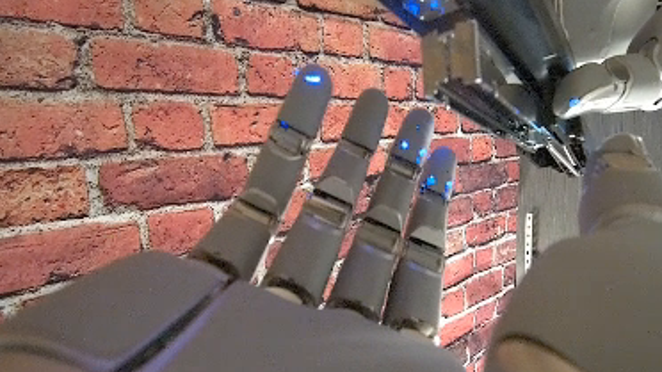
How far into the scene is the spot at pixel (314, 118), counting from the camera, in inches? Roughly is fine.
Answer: around 5 inches
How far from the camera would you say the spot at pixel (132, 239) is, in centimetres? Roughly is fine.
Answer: around 54 centimetres
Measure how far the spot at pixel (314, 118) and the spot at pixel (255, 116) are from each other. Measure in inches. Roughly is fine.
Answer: around 20 inches
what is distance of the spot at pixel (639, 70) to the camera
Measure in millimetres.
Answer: around 188 millimetres
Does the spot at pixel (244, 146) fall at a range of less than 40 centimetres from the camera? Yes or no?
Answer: no
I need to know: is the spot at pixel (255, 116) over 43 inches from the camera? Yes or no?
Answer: no
